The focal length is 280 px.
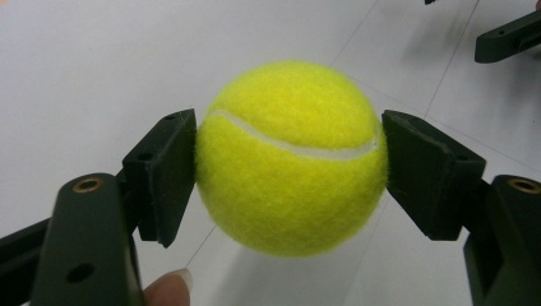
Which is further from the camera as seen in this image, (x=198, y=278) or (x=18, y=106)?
(x=18, y=106)

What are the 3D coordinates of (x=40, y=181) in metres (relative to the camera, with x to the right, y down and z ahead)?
(-0.157, 0.019, 0.187)

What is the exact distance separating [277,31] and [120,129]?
0.554 ft

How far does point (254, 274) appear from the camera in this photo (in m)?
0.169

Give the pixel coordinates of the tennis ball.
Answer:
(290, 156)

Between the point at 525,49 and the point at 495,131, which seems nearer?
the point at 525,49

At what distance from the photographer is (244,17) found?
0.906 ft

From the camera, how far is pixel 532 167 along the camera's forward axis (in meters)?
0.217

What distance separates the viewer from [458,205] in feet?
0.251

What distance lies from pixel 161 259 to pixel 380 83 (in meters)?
0.224

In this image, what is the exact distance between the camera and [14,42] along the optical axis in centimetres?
24.4

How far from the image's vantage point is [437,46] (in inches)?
10.83

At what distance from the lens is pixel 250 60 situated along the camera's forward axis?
0.820 feet

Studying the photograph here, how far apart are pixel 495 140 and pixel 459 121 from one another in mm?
31

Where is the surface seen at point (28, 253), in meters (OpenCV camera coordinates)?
(-0.057, 0.023, 0.065)

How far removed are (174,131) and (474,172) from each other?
3.35 inches

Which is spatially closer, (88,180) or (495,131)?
(88,180)

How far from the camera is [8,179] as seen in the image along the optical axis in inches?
7.34
